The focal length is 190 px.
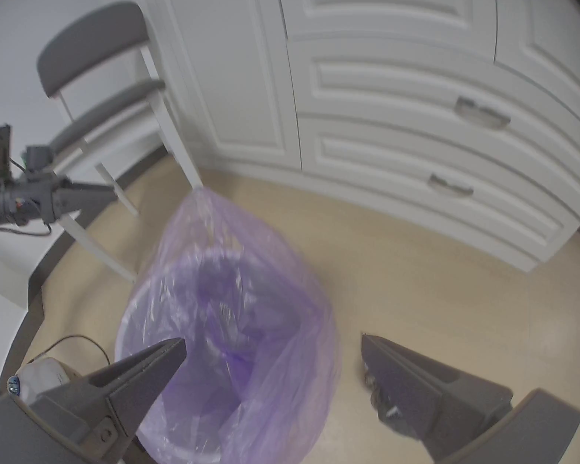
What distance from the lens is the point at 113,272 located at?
507 mm

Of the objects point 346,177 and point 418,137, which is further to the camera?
point 346,177

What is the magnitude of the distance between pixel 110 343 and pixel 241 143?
757mm

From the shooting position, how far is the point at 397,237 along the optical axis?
496 millimetres

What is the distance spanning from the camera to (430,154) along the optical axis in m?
0.357

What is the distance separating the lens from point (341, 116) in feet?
1.318

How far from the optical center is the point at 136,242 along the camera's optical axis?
58.8 cm

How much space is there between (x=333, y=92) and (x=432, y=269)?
47.6 cm

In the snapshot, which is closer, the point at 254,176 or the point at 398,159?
the point at 398,159

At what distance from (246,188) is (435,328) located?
71.0 centimetres

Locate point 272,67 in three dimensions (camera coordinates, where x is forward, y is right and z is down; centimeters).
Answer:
(37.5, -3.2, -39.3)

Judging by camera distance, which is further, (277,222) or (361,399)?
(277,222)

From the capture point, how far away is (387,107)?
0.336 metres

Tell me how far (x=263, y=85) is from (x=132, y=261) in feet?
2.257

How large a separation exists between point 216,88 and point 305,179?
0.400 metres

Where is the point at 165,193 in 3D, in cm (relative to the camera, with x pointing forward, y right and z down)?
(77.2, -57.1, -18.7)

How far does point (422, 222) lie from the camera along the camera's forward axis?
19.74 inches

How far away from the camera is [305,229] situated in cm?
54.9

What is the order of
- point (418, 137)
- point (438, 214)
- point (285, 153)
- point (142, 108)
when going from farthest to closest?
point (285, 153)
point (438, 214)
point (418, 137)
point (142, 108)

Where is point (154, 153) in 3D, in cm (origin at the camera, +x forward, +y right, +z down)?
(98.0, -83.2, -50.7)

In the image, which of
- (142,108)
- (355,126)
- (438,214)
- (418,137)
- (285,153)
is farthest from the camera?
(285,153)

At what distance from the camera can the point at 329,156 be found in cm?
50.3

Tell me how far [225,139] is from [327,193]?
410mm
